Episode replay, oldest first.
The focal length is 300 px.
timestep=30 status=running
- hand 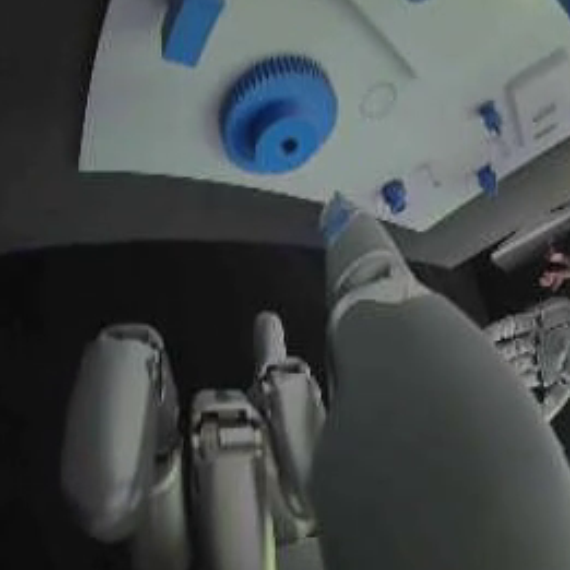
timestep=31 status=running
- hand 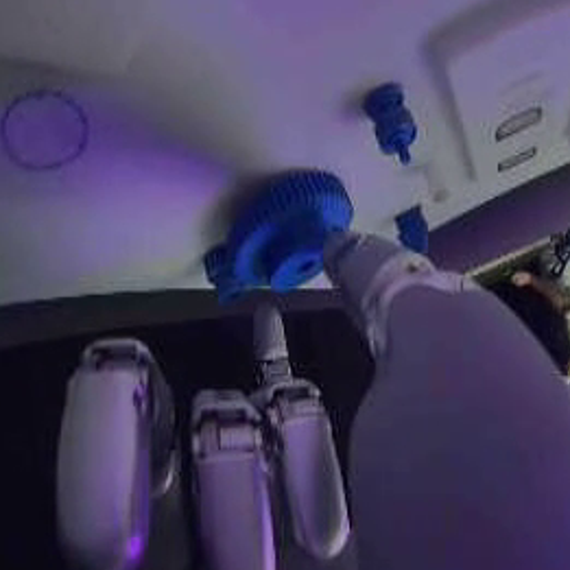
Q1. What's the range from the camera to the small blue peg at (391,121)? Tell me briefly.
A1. Looks like 9.2cm.

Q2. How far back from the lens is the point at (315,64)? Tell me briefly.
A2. Maybe 8.0cm.

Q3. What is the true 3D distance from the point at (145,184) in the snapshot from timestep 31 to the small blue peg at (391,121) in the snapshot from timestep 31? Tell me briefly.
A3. roughly 8.5cm

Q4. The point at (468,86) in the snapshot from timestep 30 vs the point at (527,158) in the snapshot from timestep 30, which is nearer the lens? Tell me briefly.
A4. The point at (468,86) in the snapshot from timestep 30 is closer to the camera.

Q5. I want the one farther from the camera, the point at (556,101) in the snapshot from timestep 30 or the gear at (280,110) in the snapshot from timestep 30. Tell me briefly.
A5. That would be the point at (556,101) in the snapshot from timestep 30.

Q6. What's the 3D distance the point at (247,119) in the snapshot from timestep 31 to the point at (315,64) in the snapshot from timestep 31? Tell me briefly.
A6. That's roughly 2.5cm.

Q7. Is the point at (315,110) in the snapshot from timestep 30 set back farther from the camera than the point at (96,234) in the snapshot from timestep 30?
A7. No.

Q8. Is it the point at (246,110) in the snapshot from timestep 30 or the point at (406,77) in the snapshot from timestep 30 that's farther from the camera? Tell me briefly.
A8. The point at (406,77) in the snapshot from timestep 30 is the farther one.

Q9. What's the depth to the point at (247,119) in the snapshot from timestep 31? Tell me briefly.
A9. I'd estimate 9.2cm.

